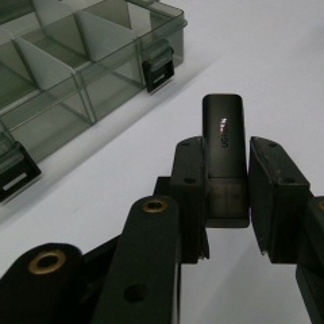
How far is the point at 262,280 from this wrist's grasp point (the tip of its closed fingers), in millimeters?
54

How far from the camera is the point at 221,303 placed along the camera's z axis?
0.126m

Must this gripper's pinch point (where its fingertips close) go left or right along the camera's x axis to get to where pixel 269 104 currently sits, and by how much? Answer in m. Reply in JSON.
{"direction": "right", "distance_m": 0.051}

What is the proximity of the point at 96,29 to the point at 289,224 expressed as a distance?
19.9 centimetres

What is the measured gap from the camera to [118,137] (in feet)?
0.647

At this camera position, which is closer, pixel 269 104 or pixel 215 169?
pixel 215 169

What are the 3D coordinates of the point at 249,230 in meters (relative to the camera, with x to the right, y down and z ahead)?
(0.045, 0.035, 0.146)

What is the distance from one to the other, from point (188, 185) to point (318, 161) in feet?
0.419

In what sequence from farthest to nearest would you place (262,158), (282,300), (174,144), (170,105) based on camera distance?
(170,105) → (174,144) → (282,300) → (262,158)

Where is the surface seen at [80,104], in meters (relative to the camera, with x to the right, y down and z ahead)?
(-0.048, -0.035, 0.187)

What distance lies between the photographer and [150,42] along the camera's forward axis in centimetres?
20.0

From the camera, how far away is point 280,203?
7.4 centimetres

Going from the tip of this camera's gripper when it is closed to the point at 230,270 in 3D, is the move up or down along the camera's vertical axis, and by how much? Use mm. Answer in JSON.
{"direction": "down", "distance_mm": 44}

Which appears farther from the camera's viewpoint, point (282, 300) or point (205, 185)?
point (282, 300)

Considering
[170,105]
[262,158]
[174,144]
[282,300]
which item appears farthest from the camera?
[170,105]

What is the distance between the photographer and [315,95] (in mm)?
206

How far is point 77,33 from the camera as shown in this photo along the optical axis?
0.763 ft

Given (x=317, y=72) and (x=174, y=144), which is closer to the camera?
(x=174, y=144)

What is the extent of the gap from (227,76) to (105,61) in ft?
0.319

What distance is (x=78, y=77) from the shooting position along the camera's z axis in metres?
0.175

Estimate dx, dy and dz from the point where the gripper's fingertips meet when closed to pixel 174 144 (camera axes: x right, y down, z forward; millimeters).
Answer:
(-18, -18, 77)

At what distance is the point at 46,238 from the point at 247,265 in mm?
101

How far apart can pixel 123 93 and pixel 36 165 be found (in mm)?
74

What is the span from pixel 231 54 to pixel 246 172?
18.2cm

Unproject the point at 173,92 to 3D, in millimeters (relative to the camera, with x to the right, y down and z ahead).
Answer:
(9, -52, 221)

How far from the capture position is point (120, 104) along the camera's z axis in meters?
0.215

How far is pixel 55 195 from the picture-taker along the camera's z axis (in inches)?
6.81
